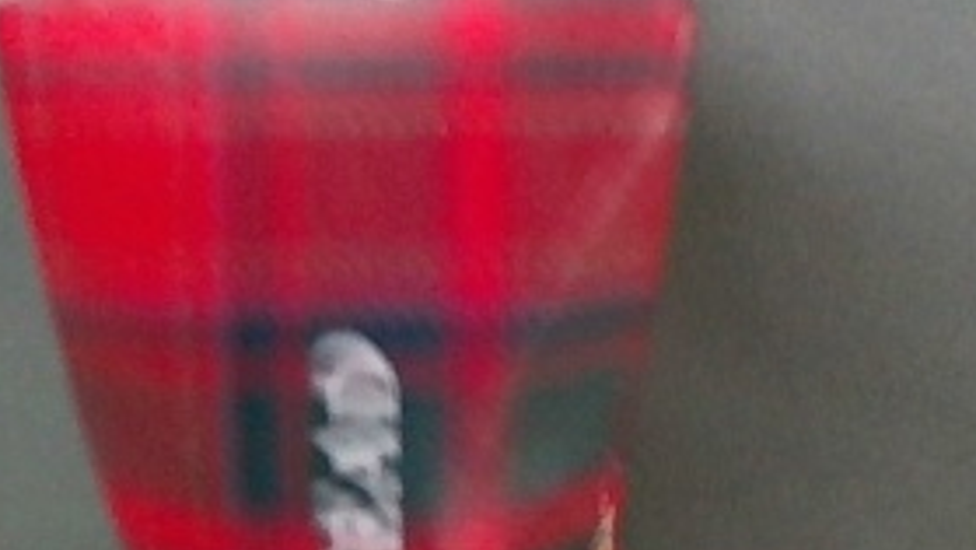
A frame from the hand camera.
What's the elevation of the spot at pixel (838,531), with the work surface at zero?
about 0.0 cm

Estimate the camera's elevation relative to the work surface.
about 18.0 cm

